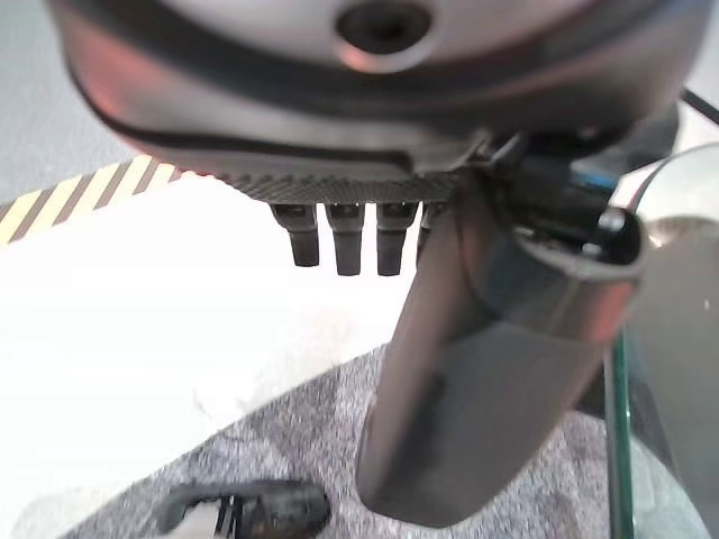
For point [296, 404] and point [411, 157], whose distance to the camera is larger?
Point [296, 404] is the more distant one.
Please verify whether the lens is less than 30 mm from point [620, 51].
no
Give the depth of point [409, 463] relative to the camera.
88 mm, roughly.
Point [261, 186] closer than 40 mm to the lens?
no
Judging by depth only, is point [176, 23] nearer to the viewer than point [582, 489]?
yes
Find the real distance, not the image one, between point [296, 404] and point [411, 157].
Best guess: 488 mm.
